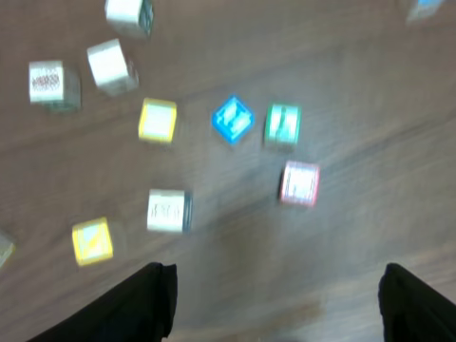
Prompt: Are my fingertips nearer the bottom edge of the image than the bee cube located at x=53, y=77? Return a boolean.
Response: True.

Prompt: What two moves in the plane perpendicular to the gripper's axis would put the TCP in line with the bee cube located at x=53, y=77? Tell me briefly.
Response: That's 7.6 in left and 1.1 in up.

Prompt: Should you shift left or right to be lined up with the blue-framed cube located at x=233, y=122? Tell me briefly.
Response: Should be left.

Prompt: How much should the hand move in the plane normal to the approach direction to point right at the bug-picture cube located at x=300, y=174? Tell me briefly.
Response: Move 1.2 in right and 1.9 in down.

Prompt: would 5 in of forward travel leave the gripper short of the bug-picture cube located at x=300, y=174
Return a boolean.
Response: true

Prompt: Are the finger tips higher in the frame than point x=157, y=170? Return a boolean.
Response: False.

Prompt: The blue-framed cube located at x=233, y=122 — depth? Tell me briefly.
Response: About 10.9 in.

